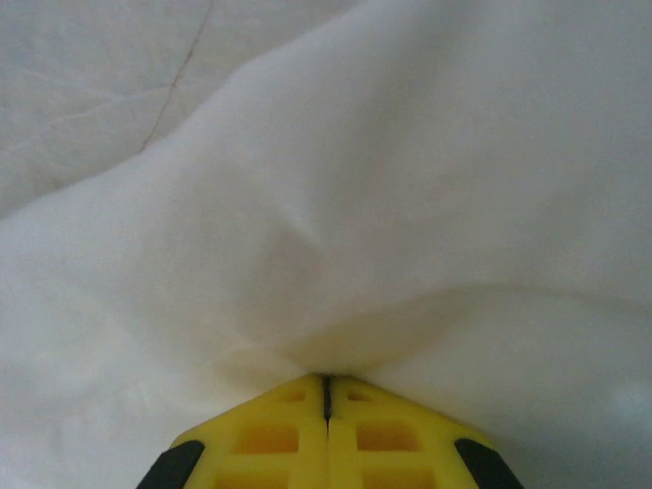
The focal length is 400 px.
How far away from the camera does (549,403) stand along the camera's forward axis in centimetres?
7.3

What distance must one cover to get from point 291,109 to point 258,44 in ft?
0.037

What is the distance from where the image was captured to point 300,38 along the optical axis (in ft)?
0.198

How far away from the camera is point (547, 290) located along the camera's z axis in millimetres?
63

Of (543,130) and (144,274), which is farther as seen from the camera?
(144,274)

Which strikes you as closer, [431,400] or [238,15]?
[238,15]

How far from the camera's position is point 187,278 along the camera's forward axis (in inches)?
3.81

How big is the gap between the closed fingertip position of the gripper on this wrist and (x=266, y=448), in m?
0.023

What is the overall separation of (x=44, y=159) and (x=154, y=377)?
70 millimetres

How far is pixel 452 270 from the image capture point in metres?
0.068

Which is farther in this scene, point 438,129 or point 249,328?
point 249,328

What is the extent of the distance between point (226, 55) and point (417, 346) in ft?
0.208

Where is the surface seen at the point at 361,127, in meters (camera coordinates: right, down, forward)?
(0.006, -0.019, 0.063)

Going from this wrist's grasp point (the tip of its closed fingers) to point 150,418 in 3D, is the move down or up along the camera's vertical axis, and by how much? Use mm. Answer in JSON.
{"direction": "down", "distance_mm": 25}

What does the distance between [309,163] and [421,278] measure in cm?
2.8

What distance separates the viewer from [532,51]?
5.0 cm

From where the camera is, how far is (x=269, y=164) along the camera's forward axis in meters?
0.073

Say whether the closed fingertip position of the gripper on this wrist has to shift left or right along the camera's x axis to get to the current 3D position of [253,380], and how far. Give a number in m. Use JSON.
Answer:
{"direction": "left", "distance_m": 0.019}

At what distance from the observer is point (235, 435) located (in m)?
0.067

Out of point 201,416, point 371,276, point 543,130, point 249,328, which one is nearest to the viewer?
point 543,130

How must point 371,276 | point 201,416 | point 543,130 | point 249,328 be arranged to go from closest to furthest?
point 543,130, point 371,276, point 249,328, point 201,416

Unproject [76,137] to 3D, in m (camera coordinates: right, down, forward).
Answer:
(-0.055, -0.024, 0.089)

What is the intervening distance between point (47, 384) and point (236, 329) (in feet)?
0.363

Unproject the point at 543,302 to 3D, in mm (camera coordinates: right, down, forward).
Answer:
(36, 9, 65)

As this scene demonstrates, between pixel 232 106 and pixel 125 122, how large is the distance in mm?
27

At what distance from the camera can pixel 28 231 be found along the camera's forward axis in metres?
0.115

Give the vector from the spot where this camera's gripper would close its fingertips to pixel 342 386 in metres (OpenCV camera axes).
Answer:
(0.003, -0.006, -0.010)
